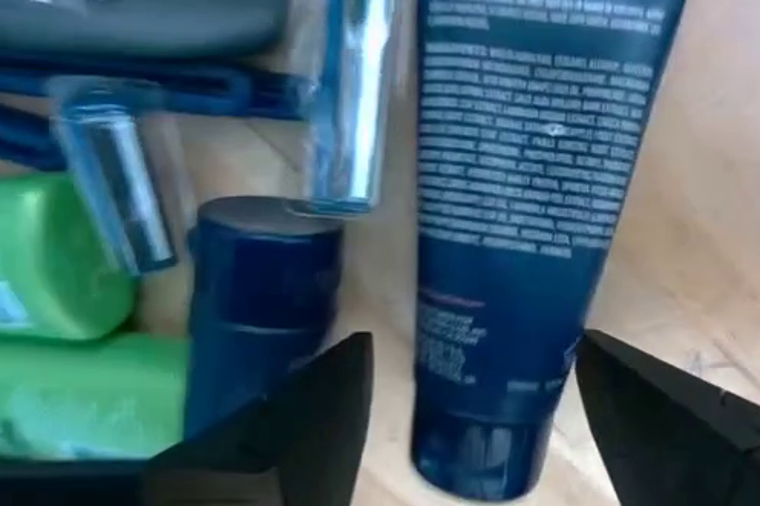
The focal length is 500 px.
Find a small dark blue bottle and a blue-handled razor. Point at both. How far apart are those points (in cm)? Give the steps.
Small dark blue bottle: at (250, 307), depth ≈ 9.2 cm
Blue-handled razor: at (5, 129), depth ≈ 10.5 cm
Gap across the image ≈ 6.8 cm
Depth gap = 10.5 - 9.2 = 1.3 cm
Distance = √(gap across the image² + depth gap²) = √(6.8² + 1.3²) = 6.9 cm
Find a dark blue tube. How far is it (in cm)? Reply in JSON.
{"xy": [526, 230], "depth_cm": 8.4}
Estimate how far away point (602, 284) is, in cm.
10.3
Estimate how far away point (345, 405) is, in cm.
8.2
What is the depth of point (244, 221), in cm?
9.1
